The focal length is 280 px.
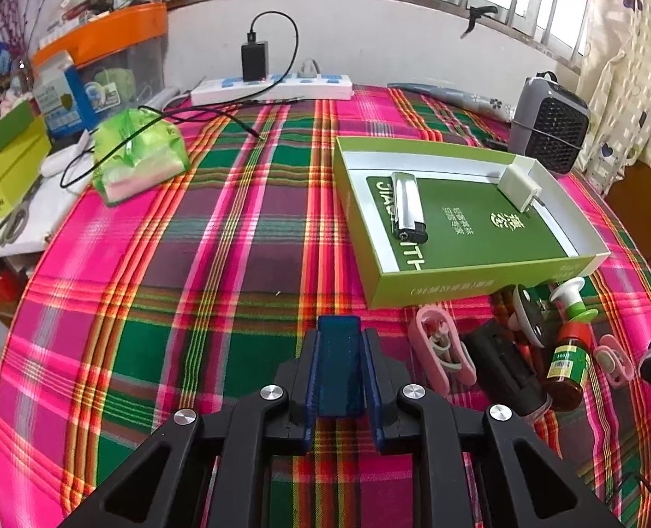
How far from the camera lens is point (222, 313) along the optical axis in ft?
0.51

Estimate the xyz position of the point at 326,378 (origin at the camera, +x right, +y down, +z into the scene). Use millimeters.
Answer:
(0, 48, 111)

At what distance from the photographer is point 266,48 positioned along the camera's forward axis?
34.3 cm

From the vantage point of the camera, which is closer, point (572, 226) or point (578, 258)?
point (578, 258)

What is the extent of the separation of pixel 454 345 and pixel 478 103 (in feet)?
1.56

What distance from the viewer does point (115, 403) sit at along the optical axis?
0.373 ft

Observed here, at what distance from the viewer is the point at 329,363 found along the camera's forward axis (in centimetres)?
11.5

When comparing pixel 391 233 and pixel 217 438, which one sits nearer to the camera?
pixel 217 438

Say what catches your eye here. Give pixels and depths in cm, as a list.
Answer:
- silver lighter (408, 206): 20.5 cm
- white charger (519, 188): 22.5 cm
- blue rectangular case (339, 361): 11.6 cm
- pink case (438, 351): 13.4 cm
- green bag (138, 156): 19.8 cm
- green box lid (476, 275): 14.5 cm

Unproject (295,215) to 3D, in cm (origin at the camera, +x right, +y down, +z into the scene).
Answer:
(-2.2, -3.6, 21.0)

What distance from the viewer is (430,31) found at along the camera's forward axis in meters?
0.45

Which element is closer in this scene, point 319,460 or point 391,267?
point 319,460

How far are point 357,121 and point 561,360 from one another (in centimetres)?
32.3

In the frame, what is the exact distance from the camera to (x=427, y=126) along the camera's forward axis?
0.35 metres

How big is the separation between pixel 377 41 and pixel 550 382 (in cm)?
66.3

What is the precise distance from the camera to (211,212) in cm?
21.1

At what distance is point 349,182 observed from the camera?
0.608ft

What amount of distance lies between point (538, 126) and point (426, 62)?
400 mm
